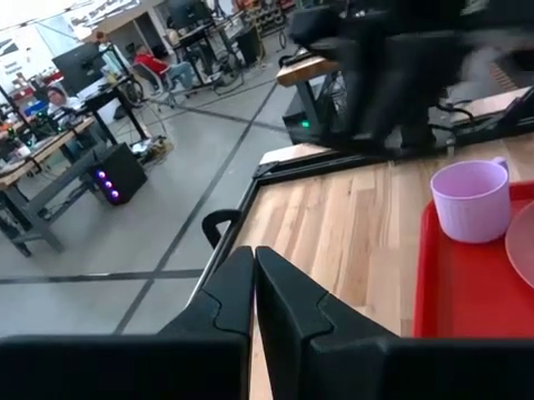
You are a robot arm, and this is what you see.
Give the lateral move that would center the gripper on the tray located at column 478, row 301. Round it. 12 inches right
Along the approach vector, what's the offset from the TCP to the tray located at column 478, row 301? Round it. 11 inches
